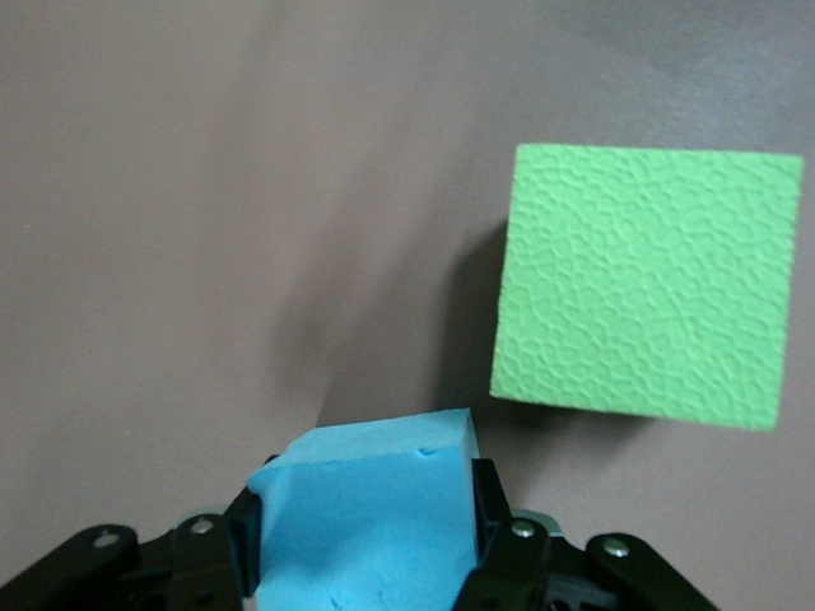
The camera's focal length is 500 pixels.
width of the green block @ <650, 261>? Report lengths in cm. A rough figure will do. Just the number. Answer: 6
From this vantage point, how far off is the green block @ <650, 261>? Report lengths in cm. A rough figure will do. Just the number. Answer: 11
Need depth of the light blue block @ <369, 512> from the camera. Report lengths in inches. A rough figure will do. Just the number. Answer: 5
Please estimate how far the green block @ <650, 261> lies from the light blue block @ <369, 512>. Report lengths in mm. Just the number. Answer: 86
